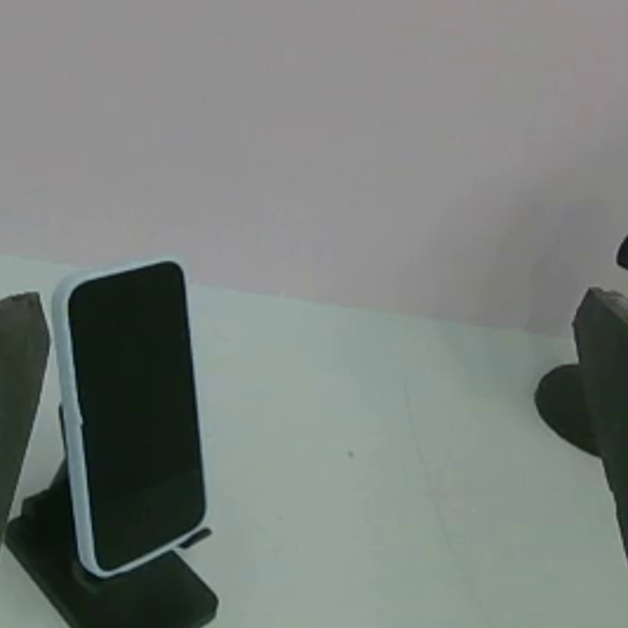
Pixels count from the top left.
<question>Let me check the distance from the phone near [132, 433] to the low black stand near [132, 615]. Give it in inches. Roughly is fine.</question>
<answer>4 inches</answer>
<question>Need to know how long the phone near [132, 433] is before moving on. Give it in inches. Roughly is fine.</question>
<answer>6 inches</answer>
